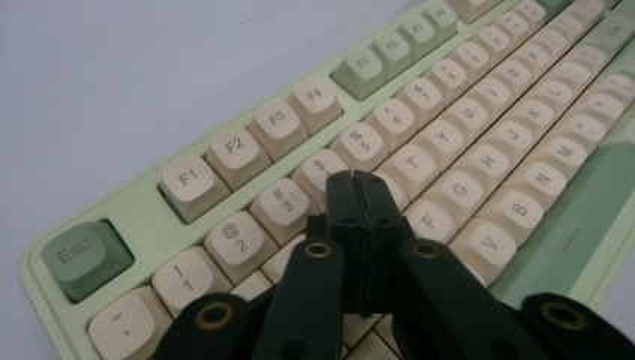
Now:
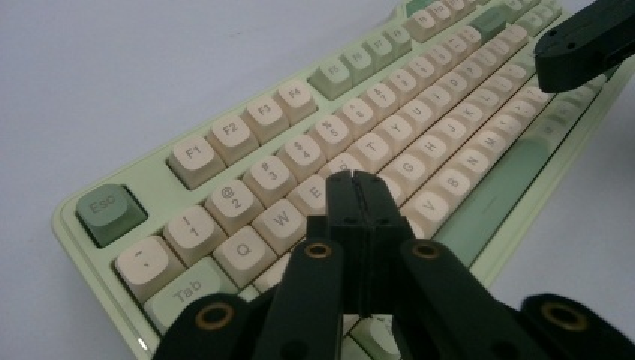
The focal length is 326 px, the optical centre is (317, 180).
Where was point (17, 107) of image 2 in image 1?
[2, 114]
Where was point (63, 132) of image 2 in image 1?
[52, 144]
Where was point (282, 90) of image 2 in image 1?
[299, 92]
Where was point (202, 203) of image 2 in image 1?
[201, 243]
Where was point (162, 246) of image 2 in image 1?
[147, 307]
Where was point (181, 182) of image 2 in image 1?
[176, 213]
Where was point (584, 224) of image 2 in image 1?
out of view
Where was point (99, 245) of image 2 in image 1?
[73, 300]
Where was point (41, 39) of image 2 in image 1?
[32, 35]
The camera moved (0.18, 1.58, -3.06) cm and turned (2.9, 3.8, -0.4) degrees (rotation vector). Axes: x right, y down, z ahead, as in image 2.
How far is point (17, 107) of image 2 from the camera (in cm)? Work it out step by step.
Match in image 1: (2, 114)
Lens distortion: small
With the camera's turn undone = (2, 114) rotated by (-2.9, -3.8, 0.4) degrees = (-39, 125)
Disparity in x = -39 - 17 = -56 px
Pixels from centre = -39 - 317 = -356 px
Depth = (focal length × move right - pixels from centre × move ahead) / disparity = (326 × 0.18 - (-356) × (-3.06)) / (-56) = (58.68 - 1089.36) / (-56) = -1030.68 / (-56) = 18.4 cm
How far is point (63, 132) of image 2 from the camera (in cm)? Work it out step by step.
Match in image 1: (52, 144)
Lens distortion: small
With the camera's turn undone = (52, 144) rotated by (-2.9, -3.8, 0.4) degrees = (16, 157)
Disparity in x = 16 - 63 = -47 px
Pixels from centre = 16 - 317 = -301 px
Depth = (focal length × move right - pixels from centre × move ahead) / disparity = (326 × 0.18 - (-301) × (-3.06)) / (-47) = (58.68 - 921.06) / (-47) = -862.38 / (-47) = 18.3 cm
